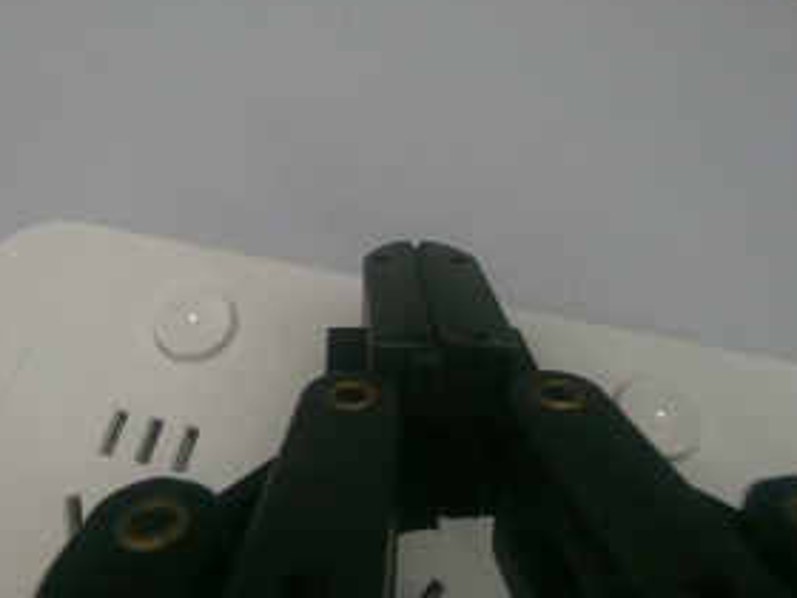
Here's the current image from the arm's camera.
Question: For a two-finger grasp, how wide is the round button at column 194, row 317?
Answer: Roughly 14 mm.

